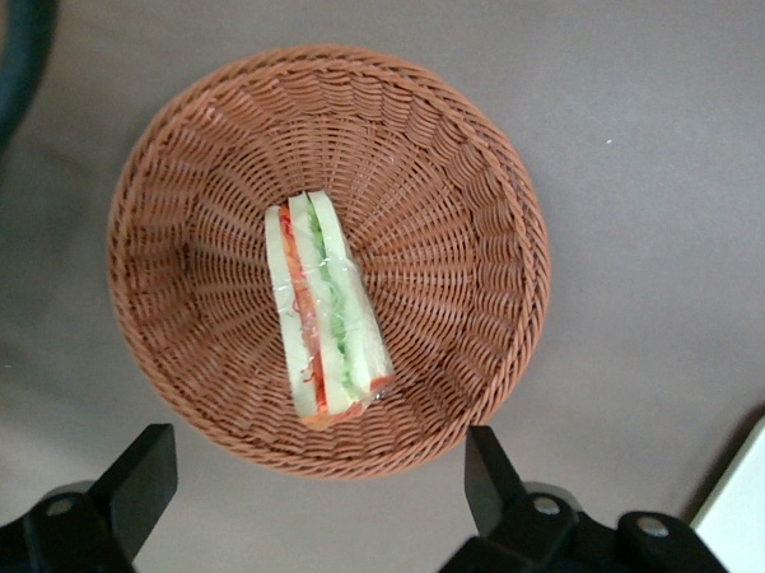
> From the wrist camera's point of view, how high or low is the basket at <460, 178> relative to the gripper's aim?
8.7 cm up
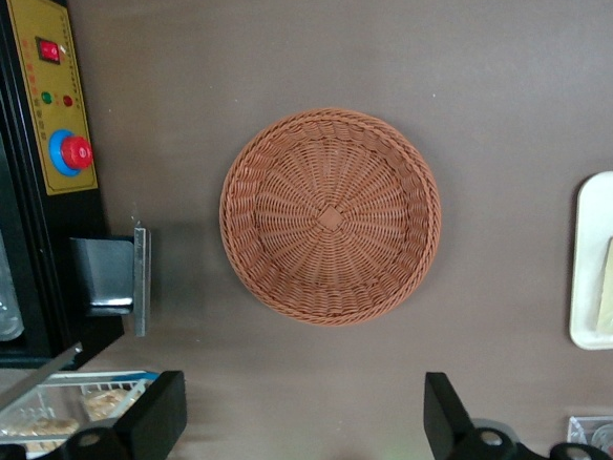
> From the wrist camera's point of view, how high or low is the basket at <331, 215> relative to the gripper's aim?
2.8 cm up
